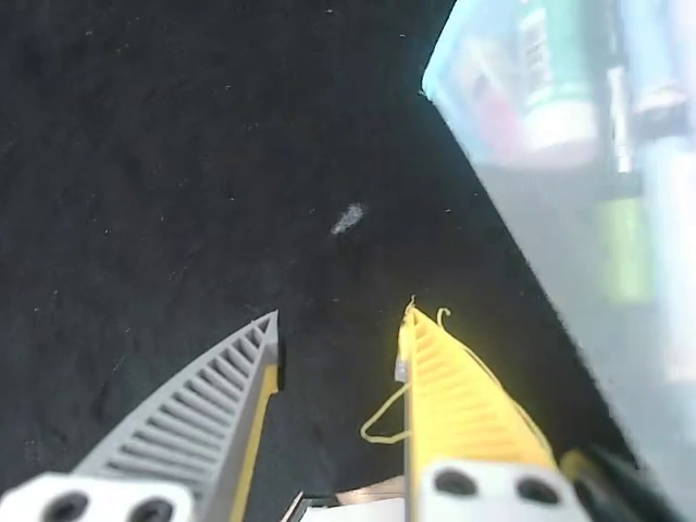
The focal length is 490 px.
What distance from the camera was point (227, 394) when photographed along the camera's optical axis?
101mm

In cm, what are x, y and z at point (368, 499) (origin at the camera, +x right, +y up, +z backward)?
(1.5, -11.2, -22.7)

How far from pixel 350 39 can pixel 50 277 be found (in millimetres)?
176

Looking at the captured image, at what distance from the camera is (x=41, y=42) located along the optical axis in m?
0.22

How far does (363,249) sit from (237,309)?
0.07 m

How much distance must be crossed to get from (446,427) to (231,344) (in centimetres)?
5.3

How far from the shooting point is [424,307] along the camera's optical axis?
224mm

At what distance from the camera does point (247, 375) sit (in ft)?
0.36

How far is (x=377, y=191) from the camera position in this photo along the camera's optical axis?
0.22 meters

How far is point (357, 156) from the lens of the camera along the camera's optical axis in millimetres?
219

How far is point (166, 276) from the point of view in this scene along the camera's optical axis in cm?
23.0

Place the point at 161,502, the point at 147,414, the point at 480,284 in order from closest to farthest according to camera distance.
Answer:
the point at 161,502, the point at 147,414, the point at 480,284

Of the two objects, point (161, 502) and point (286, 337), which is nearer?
point (161, 502)

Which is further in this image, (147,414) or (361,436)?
(361,436)

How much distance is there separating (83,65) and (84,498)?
207 millimetres

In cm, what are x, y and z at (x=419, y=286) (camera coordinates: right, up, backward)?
(3.8, -1.4, -22.3)

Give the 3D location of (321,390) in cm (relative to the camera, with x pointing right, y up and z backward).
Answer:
(-0.7, -6.4, -23.1)

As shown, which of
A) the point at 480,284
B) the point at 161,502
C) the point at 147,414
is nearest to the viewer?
the point at 161,502

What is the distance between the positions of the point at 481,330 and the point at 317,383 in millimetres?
79

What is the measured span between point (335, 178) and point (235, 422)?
0.473 feet

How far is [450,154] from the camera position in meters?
0.22

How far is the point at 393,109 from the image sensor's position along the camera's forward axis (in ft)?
0.71

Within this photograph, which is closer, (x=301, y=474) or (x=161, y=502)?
(x=161, y=502)
